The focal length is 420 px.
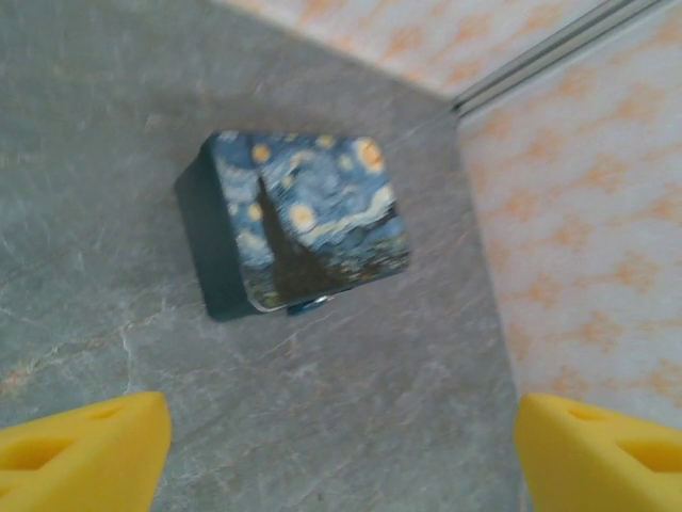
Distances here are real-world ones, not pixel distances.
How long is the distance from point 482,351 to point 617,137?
0.346 metres

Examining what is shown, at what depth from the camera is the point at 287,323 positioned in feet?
1.217

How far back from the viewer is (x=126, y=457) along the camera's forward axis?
7.7cm

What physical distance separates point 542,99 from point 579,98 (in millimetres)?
54

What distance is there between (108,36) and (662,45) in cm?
63.8

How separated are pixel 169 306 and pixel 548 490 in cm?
28.2

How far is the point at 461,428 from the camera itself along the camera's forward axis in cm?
48.6

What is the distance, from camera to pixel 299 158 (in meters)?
0.328

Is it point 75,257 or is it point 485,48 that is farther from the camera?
point 485,48

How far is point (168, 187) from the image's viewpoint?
33.3cm

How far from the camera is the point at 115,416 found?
0.078 metres

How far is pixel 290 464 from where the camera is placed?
13.31 inches

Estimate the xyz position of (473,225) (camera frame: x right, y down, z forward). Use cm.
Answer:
(20.5, -4.7, 62.1)

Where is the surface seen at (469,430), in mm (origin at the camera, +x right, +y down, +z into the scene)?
(158, 205, 493)

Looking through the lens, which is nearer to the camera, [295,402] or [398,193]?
[295,402]

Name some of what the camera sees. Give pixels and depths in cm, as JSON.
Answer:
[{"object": "table", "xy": [107, 267], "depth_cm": 28.9}, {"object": "box", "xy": [309, 219], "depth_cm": 31.9}]

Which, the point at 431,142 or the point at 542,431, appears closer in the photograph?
the point at 542,431

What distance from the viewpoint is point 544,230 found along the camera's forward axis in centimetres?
64.1
